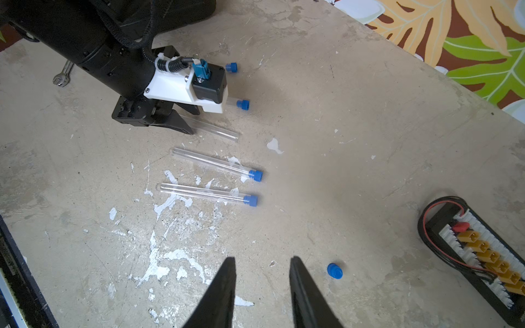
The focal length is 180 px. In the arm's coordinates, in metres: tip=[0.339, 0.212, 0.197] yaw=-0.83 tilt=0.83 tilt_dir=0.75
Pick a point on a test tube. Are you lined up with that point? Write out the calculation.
Test tube: at (236, 169)
Where the gripper would land, going straight down: (263, 249)
Offset right in the picture ≈ -0.045 m
Offset up in the picture ≈ 0.113 m
Picture right, in the arm's axes = (cos(yaw), sin(yaw)) = (cos(-0.83), sin(-0.83)) = (0.675, -0.738)
Picture up, in the arm's axes = (-sin(yaw), cos(yaw)) = (0.738, 0.675)
Move = offset right · picture right + offset up · picture up = -0.045 · (0.675, -0.738) + 0.113 · (0.738, 0.675) = (0.053, 0.109) m
New position = tip + move = (0.339, 0.212) + (0.053, 0.109) = (0.392, 0.321) m
Length of the move = √(0.053² + 0.109²) = 0.121 m
Lined up (within 0.02 m)? 0.121 ≥ 0.02, so no
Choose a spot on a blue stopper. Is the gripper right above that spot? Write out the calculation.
Blue stopper: at (334, 270)
Where the gripper would land, going straight down: (263, 249)
Offset right in the picture ≈ 0.094 m
Offset up in the picture ≈ -0.023 m
Picture right, in the arm's axes = (cos(yaw), sin(yaw)) = (cos(-0.83), sin(-0.83)) = (0.675, -0.738)
Picture up, in the arm's axes = (-sin(yaw), cos(yaw)) = (0.738, 0.675)
Move = offset right · picture right + offset up · picture up = 0.094 · (0.675, -0.738) + (-0.023) · (0.738, 0.675) = (0.046, -0.085) m
New position = tip + move = (0.339, 0.212) + (0.046, -0.085) = (0.385, 0.127) m
Length of the move = √(0.046² + (-0.085)²) = 0.097 m
Lined up (within 0.02 m)? 0.097 ≥ 0.02, so no
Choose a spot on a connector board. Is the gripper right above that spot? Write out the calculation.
Connector board: at (476, 246)
Where the gripper would land, going straight down: (263, 249)
Offset right in the picture ≈ 0.281 m
Offset up in the picture ≈ 0.005 m
Picture right, in the arm's axes = (cos(yaw), sin(yaw)) = (cos(-0.83), sin(-0.83)) = (0.675, -0.738)
Picture up, in the arm's axes = (-sin(yaw), cos(yaw)) = (0.738, 0.675)
Move = offset right · picture right + offset up · picture up = 0.281 · (0.675, -0.738) + 0.005 · (0.738, 0.675) = (0.193, -0.204) m
New position = tip + move = (0.339, 0.212) + (0.193, -0.204) = (0.532, 0.008) m
Length of the move = √(0.193² + (-0.204)²) = 0.281 m
Lined up (within 0.02 m)? 0.281 ≥ 0.02, so no
